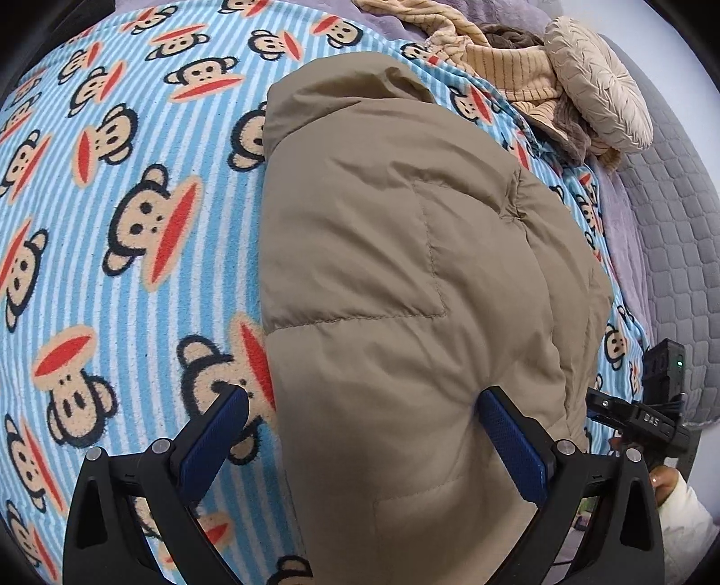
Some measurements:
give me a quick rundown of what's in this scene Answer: A puffy tan padded item lies on a blue and white striped fabric printed with cartoon monkey faces. A round cream cushion and some knitted fabric sit near the top right, next to a grey quilted surface. Two black gripper fingers with blue pads reach in from the bottom, and a hand and another black device show at the right.
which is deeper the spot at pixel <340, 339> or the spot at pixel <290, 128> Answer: the spot at pixel <290, 128>
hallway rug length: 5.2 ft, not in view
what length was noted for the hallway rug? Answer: The hallway rug is noted as 5.2 ft long.
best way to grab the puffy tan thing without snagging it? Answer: Pinch a loose fold gently
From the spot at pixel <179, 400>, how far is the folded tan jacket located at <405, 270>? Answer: around 5.9 inches
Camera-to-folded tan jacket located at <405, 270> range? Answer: around 3.9 inches
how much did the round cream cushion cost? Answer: Can't tell the price of the cushion from a photo.
